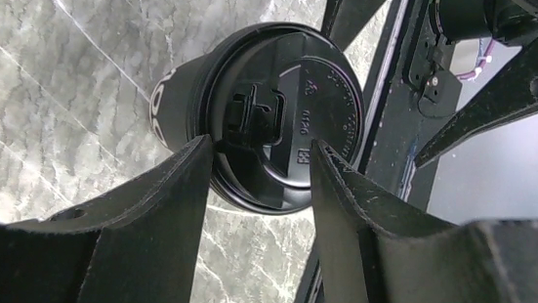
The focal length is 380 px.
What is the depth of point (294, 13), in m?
0.325
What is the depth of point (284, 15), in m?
0.318
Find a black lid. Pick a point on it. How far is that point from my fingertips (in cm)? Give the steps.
Where the fingertips would meet: pixel (259, 146), depth ~ 14.9 cm
Black lid: pixel (286, 91), depth ~ 16.7 cm
Ahead = object depth - fingertip depth = 16.7 - 14.9 = 1.8 cm
Right of the fingertips ~ 1.1 cm
Down from the fingertips ~ -2.2 cm
Total distance = sqrt(ahead**2 + right**2 + down**2) = sqrt(1.8**2 + 1.1**2 + (-2.2)**2) = 3.0 cm
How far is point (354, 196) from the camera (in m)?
0.088
